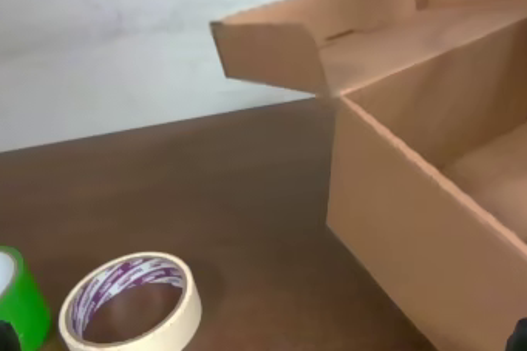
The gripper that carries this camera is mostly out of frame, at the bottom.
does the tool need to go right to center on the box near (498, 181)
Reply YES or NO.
YES

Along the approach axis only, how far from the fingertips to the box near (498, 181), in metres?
0.224

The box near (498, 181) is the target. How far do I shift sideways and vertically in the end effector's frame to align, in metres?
right: 0.153, then down: 0.082

